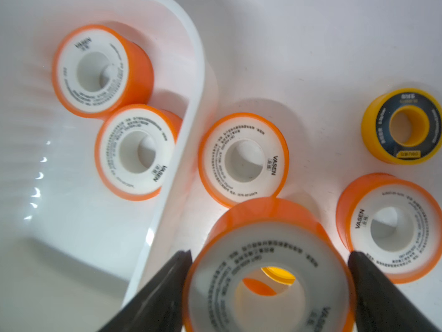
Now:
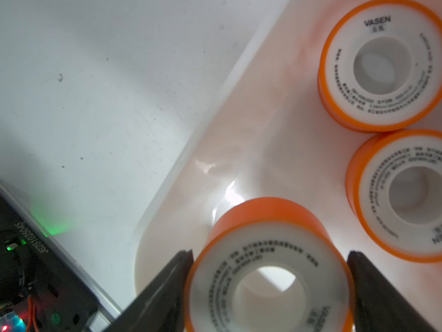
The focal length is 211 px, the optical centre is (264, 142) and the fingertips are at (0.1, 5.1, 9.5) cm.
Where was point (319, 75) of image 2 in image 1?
[56, 90]
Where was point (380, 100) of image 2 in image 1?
[99, 95]
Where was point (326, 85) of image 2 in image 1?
[63, 95]
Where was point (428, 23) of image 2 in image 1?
[112, 37]
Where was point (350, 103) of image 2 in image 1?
[81, 103]
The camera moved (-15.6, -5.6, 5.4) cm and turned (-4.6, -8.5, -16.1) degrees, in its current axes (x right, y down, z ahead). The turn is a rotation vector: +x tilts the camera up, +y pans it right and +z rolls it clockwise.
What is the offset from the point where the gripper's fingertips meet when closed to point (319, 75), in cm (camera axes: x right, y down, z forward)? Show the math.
In image 1: (56, 90)
Lens distortion: small
Without the rotation = (56, 90) rotated by (4.6, 8.5, 16.1) degrees = (126, 32)
Parallax in x = 126 - 319 = -193 px
Pixels from centre = 126 - 264 = -138 px
Depth = (focal length × move right - pixels from centre × move ahead) / parallax = (211 × (-15.6) - (-138) × 5.4) / (-193) = (-3291.6 - (-745.2)) / (-193) = -2546.4 / (-193) = 13.2 cm
Right of the camera ≈ 3.4 cm
Down from the camera ≈ -3.9 cm
From the fingertips = (right, down, depth) - fingertips = (3.4, -3.9, 13.2) - (0.1, 5.1, 9.5) = (3.3, -9.0, 3.7) cm
If I closed now, would that point be between the fingertips? no
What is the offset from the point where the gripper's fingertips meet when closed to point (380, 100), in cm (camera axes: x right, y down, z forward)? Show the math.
In image 1: (99, 95)
Lens distortion: small
Without the rotation = (99, 95) rotated by (4.6, 8.5, 16.1) degrees = (160, 45)
Parallax in x = 160 - 380 = -220 px
Pixels from centre = 160 - 264 = -104 px
Depth = (focal length × move right - pixels from centre × move ahead) / parallax = (211 × (-15.6) - (-104) × 5.4) / (-220) = (-3291.6 - (-561.6)) / (-220) = -2730 / (-220) = 12.4 cm
Right of the camera ≈ 6.8 cm
Down from the camera ≈ -2.3 cm
From the fingertips = (right, down, depth) - fingertips = (6.8, -2.3, 12.4) - (0.1, 5.1, 9.5) = (6.7, -7.4, 2.9) cm
If I closed now, would that point be between the fingertips? no
